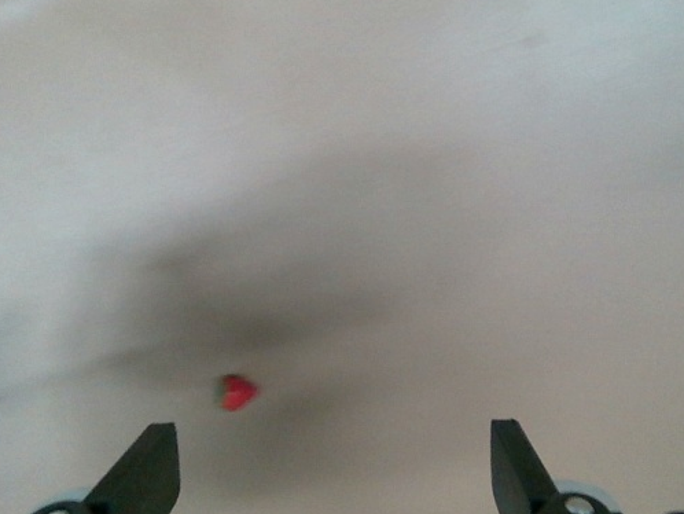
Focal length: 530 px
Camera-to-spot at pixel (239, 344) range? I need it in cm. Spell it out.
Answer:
Fifty centimetres.
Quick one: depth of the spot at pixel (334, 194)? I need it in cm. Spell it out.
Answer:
Forty-five centimetres.
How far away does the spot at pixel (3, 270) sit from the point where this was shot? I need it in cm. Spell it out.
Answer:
Fifty-three centimetres.
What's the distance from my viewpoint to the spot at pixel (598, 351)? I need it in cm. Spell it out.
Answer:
Forty-four centimetres.
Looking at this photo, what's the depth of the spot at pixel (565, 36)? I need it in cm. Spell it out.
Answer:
Thirty-eight centimetres.
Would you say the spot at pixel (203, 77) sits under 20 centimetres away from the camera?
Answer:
Nope.
